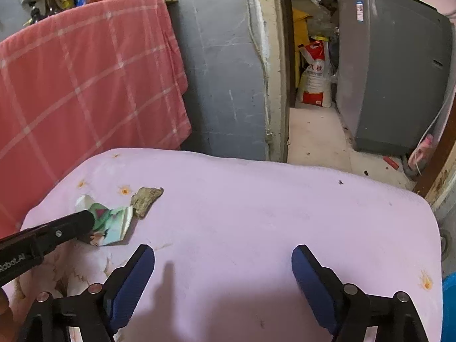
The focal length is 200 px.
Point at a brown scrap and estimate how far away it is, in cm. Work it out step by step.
Location: (147, 199)
Edges: (133, 213), (153, 187)
Apparent span = sqrt((153 - 133)**2 + (213 - 187)**2) = 33 px
True span ~ 2.9 cm
Depth = focal length * true span / apparent span = 200 * 2.9 / 33 = 17.6 cm
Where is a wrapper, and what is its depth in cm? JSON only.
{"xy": [115, 224], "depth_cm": 15.6}
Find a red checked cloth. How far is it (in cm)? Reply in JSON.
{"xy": [74, 86], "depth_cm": 22.2}
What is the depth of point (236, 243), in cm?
13.2
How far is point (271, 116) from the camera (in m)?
0.561
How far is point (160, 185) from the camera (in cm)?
18.8
